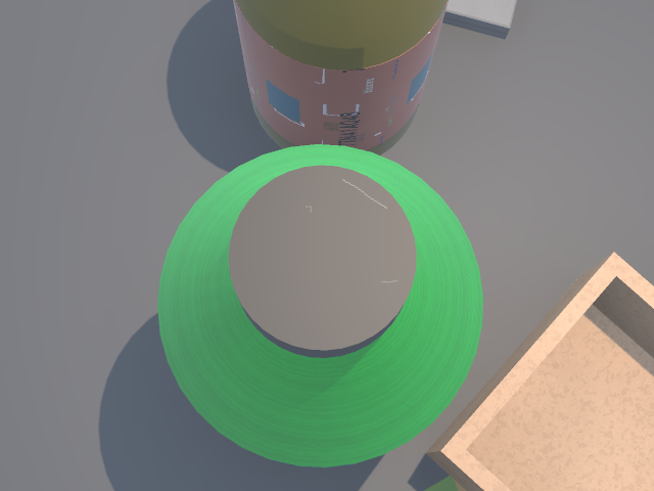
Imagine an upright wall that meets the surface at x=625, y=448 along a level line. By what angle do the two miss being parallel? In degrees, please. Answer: 90
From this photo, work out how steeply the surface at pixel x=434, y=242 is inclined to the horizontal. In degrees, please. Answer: 60
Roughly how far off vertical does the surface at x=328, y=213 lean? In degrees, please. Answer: 90
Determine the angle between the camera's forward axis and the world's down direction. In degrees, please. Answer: 11
